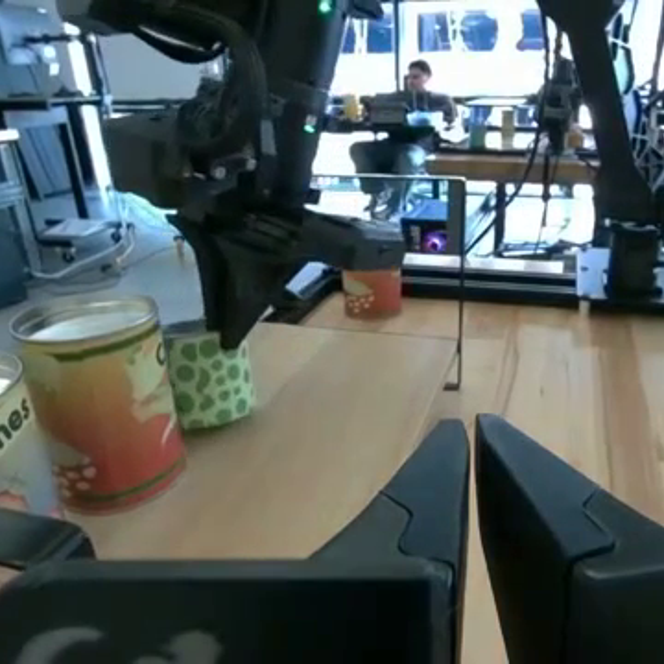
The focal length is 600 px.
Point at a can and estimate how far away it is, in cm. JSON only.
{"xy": [93, 342], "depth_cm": 27.4}
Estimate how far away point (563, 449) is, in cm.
43.5
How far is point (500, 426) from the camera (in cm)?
10.1
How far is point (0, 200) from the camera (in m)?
2.93
